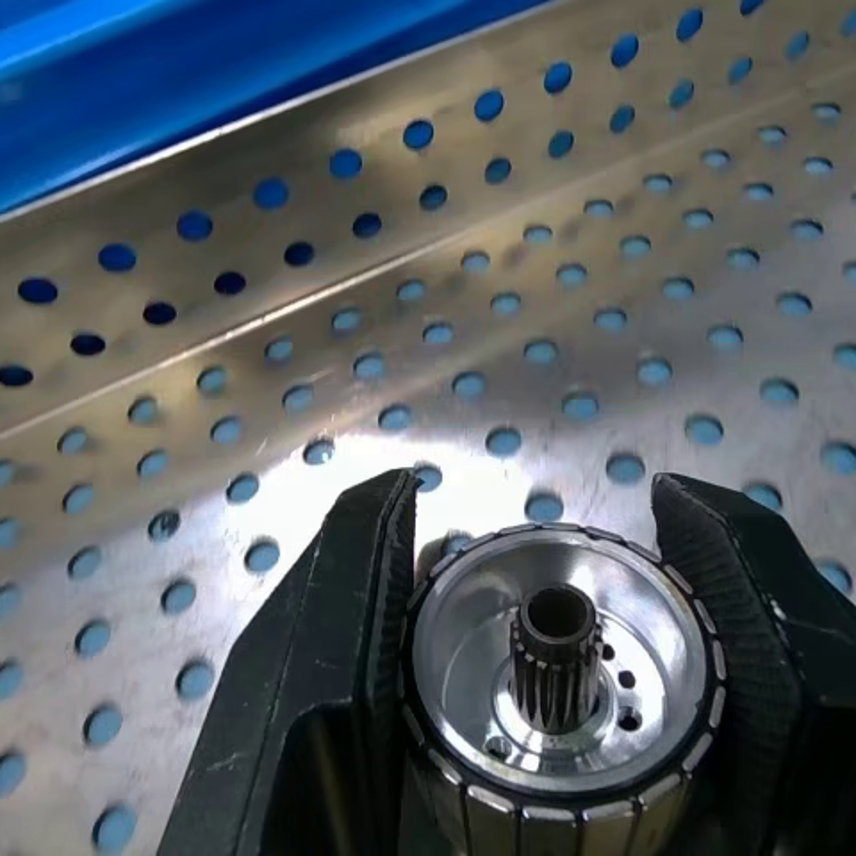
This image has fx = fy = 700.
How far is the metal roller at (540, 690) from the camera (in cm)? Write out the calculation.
Real span: about 3.3 cm
Edge pixels: (405, 690), (723, 690)
Span in the image = 723 - 405 = 318 px
Depth = focal length * real span / span in the image = 700 * 3.3 / 318 = 7.3 cm
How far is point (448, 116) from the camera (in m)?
0.144
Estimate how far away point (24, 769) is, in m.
0.108
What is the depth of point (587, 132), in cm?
16.0
